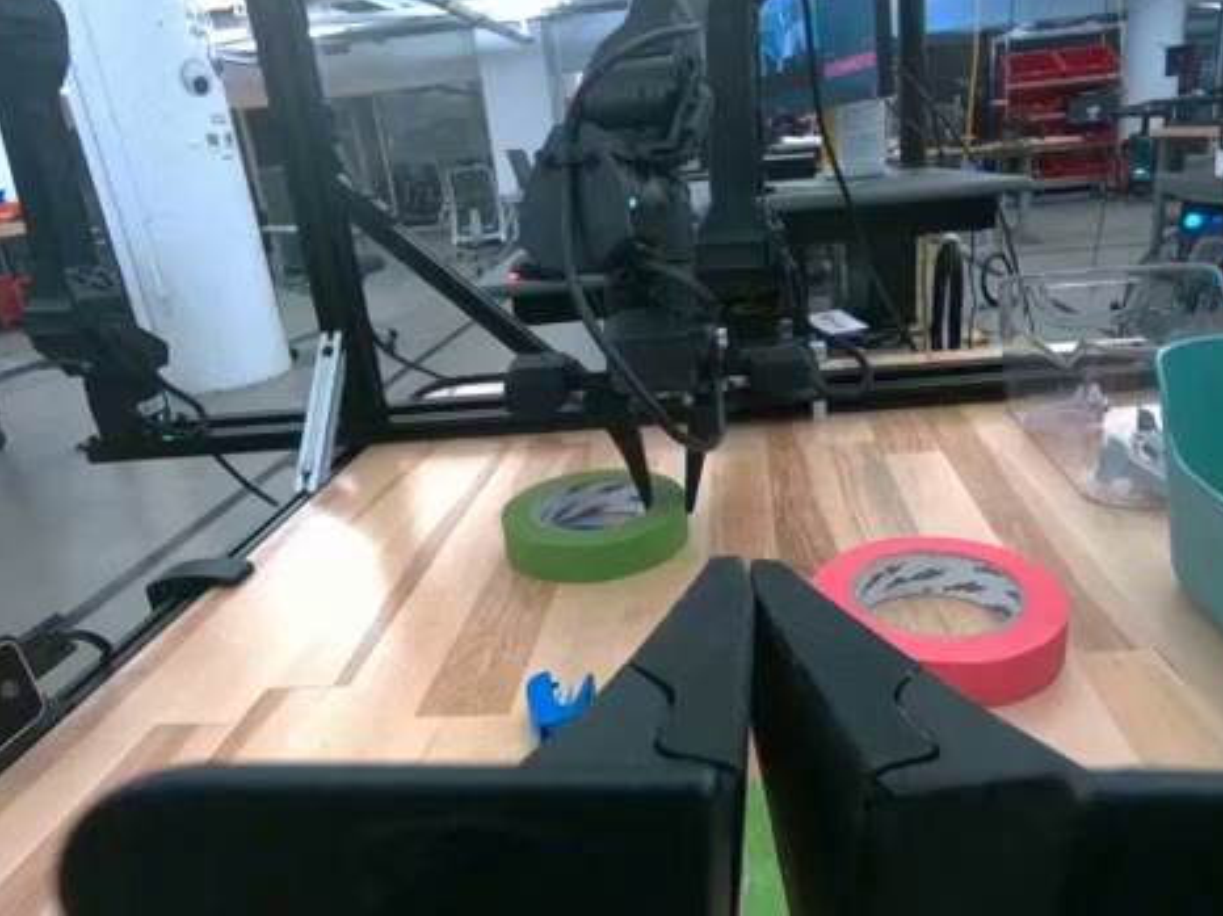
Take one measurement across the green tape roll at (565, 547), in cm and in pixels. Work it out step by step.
Actual size ≈ 11.3 cm
Edge pixels: (504, 539), (686, 513)
Size in the image = √((686 - 504)² + (539 - 513)²) = 184 px
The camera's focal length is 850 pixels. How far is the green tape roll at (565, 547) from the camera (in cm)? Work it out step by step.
Distance from the camera = focal length · actual size / size in the image = 850 · 11.3 / 184 = 52.2 cm
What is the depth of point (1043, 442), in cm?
63.0
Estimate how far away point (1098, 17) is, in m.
4.459
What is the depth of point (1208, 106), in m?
4.161
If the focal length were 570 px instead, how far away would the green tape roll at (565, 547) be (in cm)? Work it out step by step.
Distance from the camera = focal length · actual size / size in the image = 570 · 11.3 / 184 = 35.0 cm
